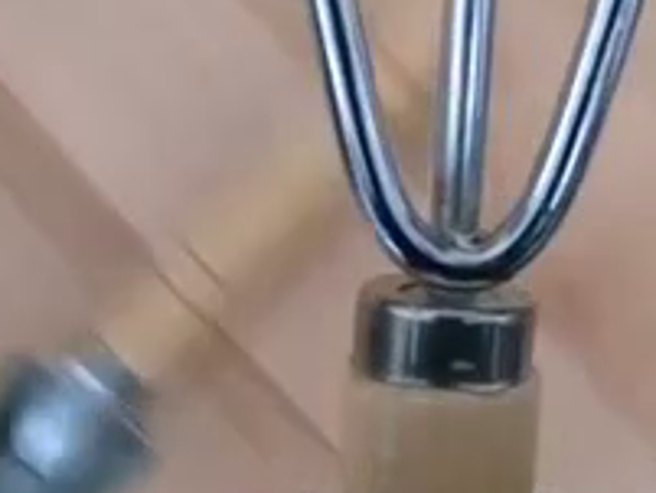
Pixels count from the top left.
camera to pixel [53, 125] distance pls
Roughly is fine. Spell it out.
twenty-one centimetres
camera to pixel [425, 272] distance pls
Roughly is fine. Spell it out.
nine centimetres
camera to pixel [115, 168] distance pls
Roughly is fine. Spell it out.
twenty-one centimetres
